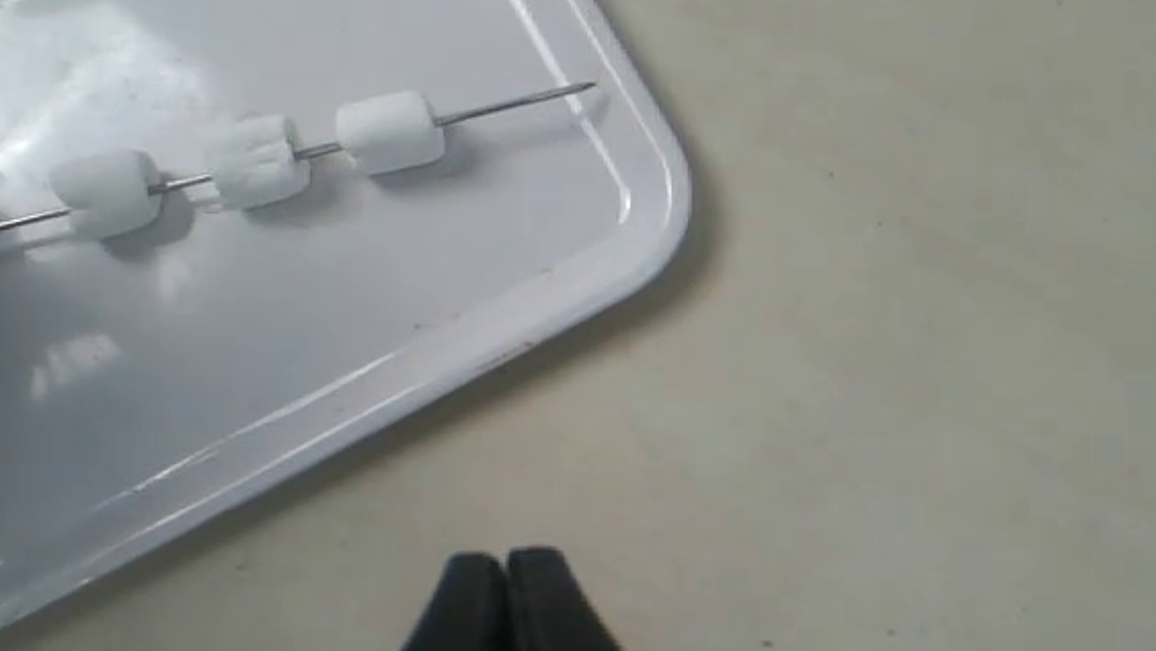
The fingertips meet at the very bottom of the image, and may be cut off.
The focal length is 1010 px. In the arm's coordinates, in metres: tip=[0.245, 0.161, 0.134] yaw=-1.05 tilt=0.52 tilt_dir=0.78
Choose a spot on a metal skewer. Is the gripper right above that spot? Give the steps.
Metal skewer: pixel (323, 150)
Going straight down, the gripper lands at: (576, 561)
Offset right in the image: about -0.075 m
Offset up in the image: about 0.119 m
Image right, in the arm's axes = (cos(yaw), sin(yaw)) = (cos(-1.05), sin(-1.05)) = (0.498, -0.867)
Image up, in the arm's axes = (-sin(yaw), cos(yaw)) = (0.867, 0.498)
Move = offset right * image right + offset up * image up = -0.075 * (0.498, -0.867) + 0.119 * (0.867, 0.498) = (0.066, 0.124) m
New position = tip + move = (0.245, 0.161) + (0.066, 0.124) = (0.311, 0.285) m
Distance to move = sqrt(0.066^2 + 0.124^2) = 0.140 m
Lined up (within 0.02 m)? 0.140 >= 0.02, so no
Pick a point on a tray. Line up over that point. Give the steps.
Tray: pixel (68, 403)
Going straight down, the gripper lands at: (576, 561)
Offset right in the image: about -0.151 m
Offset up in the image: about 0.044 m
Image right, in the arm's axes = (cos(yaw), sin(yaw)) = (cos(-1.05), sin(-1.05)) = (0.498, -0.867)
Image up, in the arm's axes = (-sin(yaw), cos(yaw)) = (0.867, 0.498)
Move = offset right * image right + offset up * image up = -0.151 * (0.498, -0.867) + 0.044 * (0.867, 0.498) = (-0.037, 0.153) m
New position = tip + move = (0.245, 0.161) + (-0.037, 0.153) = (0.208, 0.314) m
Distance to move = sqrt((-0.037)^2 + 0.153^2) = 0.157 m
Lined up already (within 0.02 m)? 0.157 >= 0.02, so no
